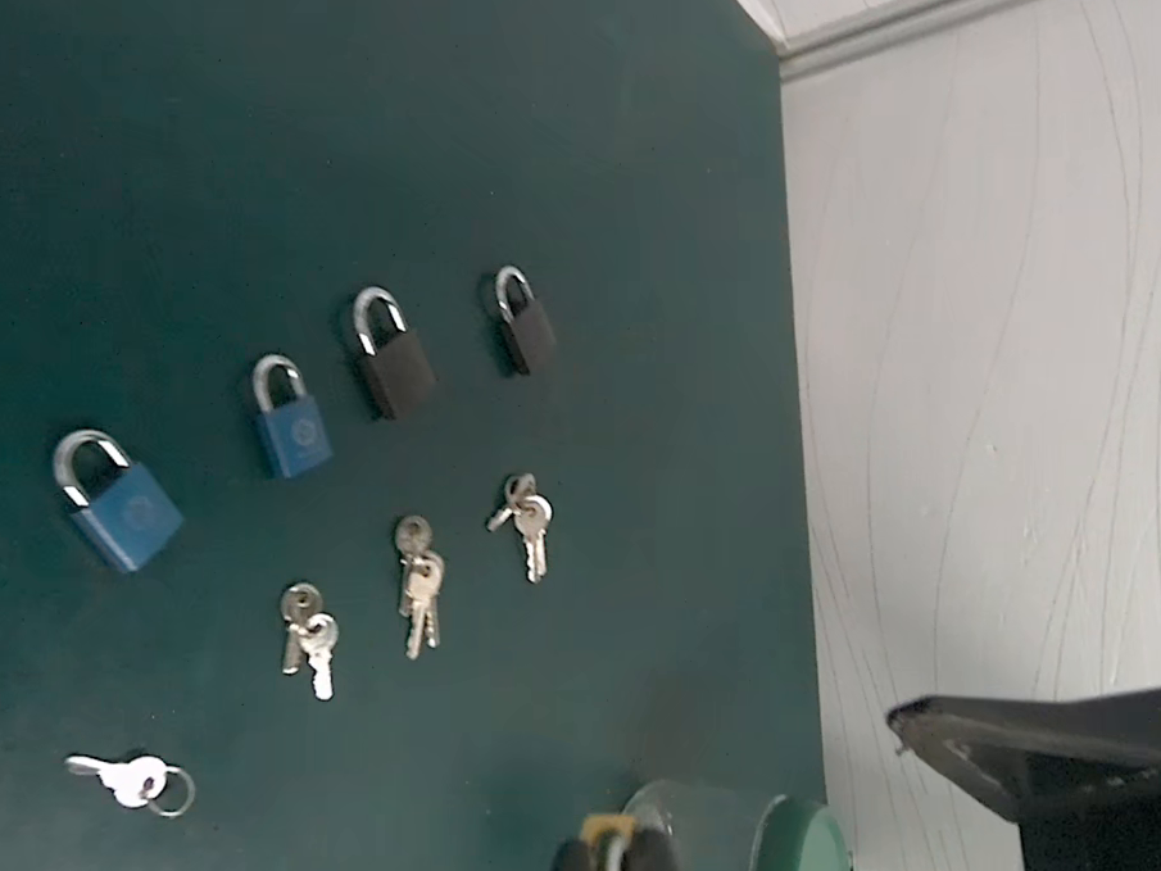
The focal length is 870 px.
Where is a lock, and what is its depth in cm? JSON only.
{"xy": [525, 314], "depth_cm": 45.1}
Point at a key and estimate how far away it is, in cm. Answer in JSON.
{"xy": [320, 635], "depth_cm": 33.3}
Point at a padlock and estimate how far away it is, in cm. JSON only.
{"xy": [131, 517], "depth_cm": 27.1}
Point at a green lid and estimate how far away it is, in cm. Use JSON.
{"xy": [807, 865], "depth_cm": 42.6}
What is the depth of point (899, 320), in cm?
82.4
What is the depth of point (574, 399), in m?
0.500
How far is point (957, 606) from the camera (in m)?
0.768
